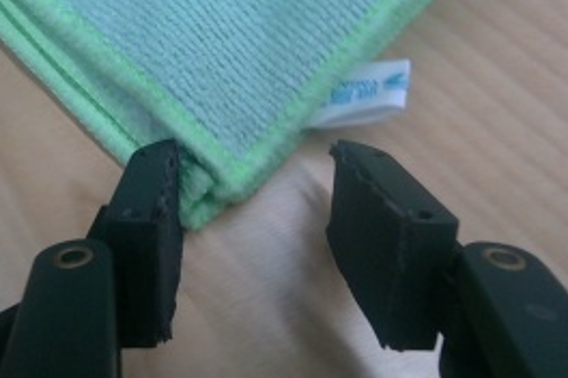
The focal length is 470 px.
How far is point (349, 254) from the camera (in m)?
0.085
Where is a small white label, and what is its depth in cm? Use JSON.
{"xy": [368, 93], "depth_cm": 11.4}
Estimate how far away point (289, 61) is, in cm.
11.4
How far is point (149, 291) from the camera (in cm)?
7.1
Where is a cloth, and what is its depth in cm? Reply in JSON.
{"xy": [235, 13], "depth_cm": 12.0}
